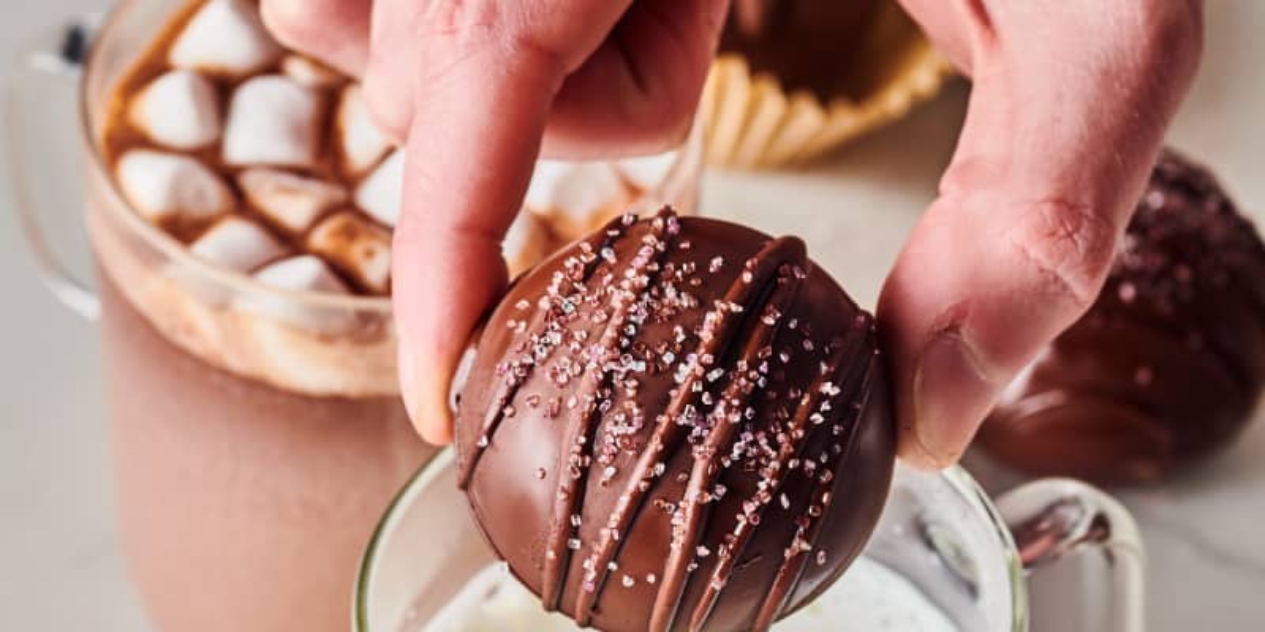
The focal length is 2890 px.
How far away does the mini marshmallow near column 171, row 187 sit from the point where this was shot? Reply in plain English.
Looking through the camera, the mini marshmallow near column 171, row 187 is about 382 mm away.

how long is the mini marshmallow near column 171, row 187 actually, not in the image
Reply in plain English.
The physical length of the mini marshmallow near column 171, row 187 comes to roughly 16 mm.

